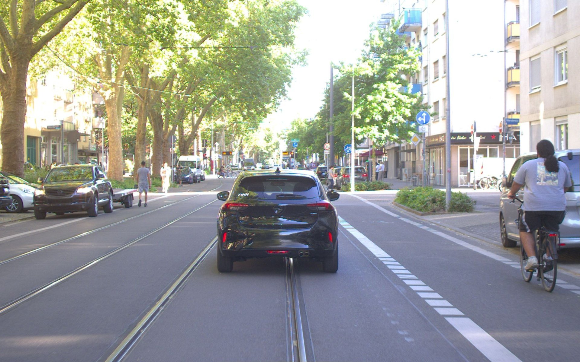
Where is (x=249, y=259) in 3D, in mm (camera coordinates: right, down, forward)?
(-511, 1078, 13591)

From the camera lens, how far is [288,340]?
9.07m

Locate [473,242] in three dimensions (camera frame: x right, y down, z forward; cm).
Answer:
(391, 138, 2185)

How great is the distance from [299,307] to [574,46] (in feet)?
101

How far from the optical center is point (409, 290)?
41.8ft

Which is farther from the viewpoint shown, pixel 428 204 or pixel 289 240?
pixel 428 204

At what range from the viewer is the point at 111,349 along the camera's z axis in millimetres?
8632

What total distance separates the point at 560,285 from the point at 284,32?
58080 mm

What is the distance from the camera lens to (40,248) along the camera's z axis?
19.1m

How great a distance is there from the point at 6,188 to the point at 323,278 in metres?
21.5

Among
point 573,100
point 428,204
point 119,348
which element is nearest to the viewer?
point 119,348

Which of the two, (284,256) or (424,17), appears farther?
(424,17)

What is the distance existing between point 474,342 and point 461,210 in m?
24.9

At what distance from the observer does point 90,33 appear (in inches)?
2269

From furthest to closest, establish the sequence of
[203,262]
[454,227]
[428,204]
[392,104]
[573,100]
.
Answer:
[392,104] > [573,100] > [428,204] > [454,227] > [203,262]

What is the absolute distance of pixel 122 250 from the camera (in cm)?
1857

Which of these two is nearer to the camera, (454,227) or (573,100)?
(454,227)

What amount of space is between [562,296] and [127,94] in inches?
2284

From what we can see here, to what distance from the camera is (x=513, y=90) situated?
64024 millimetres

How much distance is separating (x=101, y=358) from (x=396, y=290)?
211 inches

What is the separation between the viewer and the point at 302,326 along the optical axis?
10032mm

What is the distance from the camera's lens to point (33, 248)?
19.2 m

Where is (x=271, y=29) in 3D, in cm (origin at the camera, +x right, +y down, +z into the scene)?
(-115, -995, 6988)
